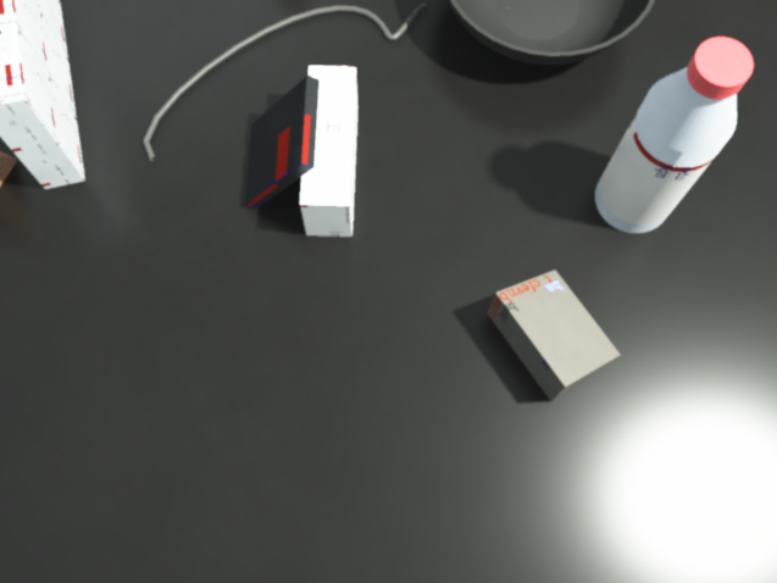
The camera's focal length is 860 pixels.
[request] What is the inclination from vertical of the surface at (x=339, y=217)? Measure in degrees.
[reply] 0
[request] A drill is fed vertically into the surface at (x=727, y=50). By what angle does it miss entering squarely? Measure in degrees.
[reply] 0
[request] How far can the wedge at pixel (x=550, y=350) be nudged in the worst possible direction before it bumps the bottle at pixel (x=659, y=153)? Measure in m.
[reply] 0.05
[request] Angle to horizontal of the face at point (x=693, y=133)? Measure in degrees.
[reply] 68
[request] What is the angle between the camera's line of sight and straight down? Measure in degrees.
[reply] 19
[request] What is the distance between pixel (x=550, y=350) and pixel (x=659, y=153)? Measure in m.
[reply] 0.14
